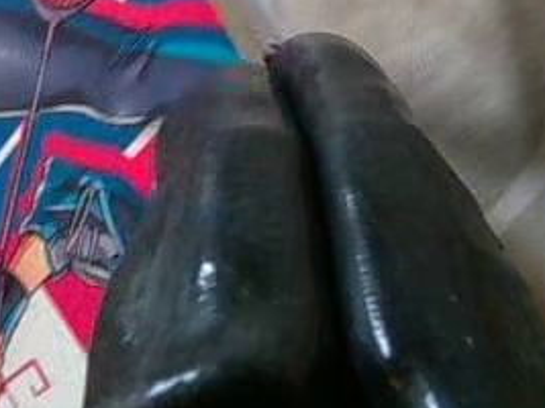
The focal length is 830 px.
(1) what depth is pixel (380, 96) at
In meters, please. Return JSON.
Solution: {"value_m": 0.097}
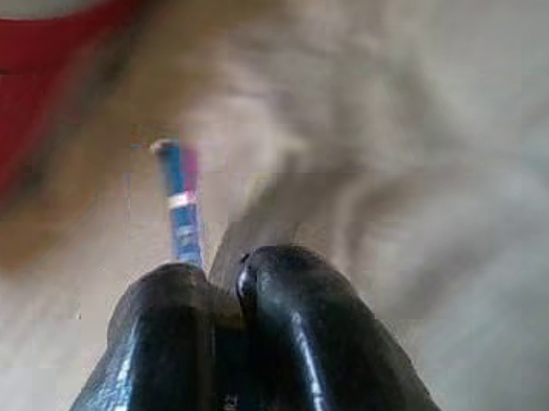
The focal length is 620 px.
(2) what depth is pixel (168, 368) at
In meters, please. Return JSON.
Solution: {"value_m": 0.061}
